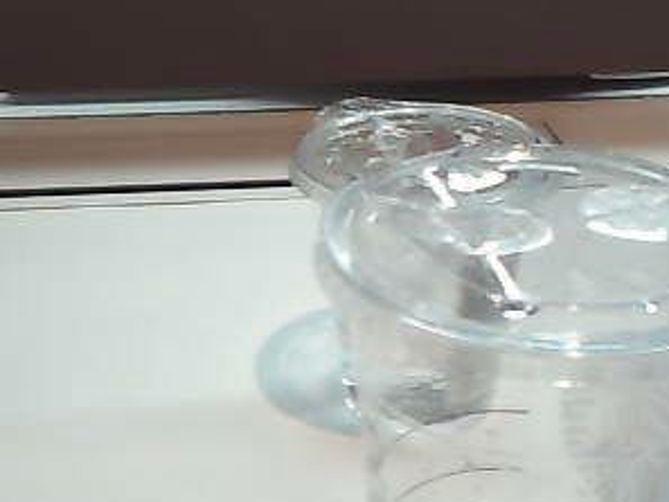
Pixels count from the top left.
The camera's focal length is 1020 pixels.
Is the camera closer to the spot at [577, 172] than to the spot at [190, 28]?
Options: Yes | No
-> Yes
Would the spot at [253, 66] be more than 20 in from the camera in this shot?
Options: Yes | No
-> Yes
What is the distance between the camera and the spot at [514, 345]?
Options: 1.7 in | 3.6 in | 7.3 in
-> 7.3 in
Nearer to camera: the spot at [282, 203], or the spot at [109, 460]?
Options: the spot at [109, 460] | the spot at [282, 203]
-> the spot at [109, 460]
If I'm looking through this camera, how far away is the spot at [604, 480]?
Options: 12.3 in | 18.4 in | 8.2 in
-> 8.2 in
